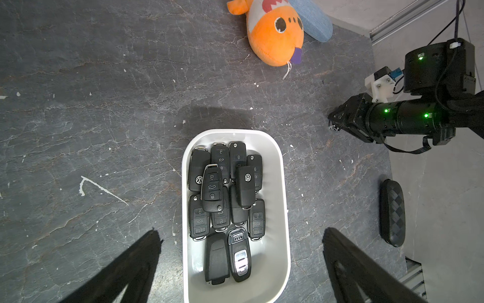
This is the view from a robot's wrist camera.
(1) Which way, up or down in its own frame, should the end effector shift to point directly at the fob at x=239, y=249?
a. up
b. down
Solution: b. down
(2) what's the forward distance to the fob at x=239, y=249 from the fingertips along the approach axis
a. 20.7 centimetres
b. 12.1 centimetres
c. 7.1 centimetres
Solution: b. 12.1 centimetres
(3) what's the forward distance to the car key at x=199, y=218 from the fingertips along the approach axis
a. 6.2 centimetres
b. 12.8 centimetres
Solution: b. 12.8 centimetres
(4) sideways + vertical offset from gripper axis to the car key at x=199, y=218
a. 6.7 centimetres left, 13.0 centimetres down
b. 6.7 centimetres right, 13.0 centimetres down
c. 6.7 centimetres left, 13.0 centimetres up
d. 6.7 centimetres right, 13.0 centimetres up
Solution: a. 6.7 centimetres left, 13.0 centimetres down
